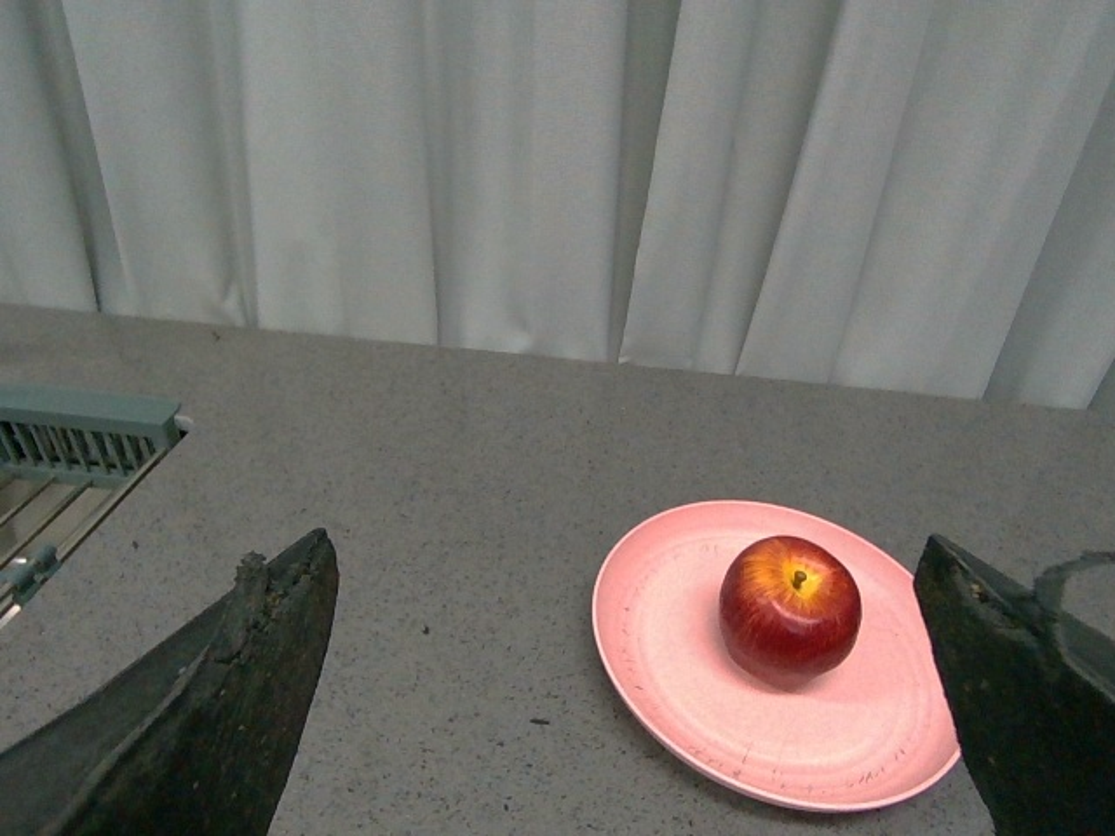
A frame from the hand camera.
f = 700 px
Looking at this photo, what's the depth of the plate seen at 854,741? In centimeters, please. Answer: 38.3 cm.
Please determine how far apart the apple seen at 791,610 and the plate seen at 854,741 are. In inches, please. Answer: 3.2 in.
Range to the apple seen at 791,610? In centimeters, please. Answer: 38.2 cm.
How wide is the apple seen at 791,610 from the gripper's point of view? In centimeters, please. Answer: 7.7 cm.
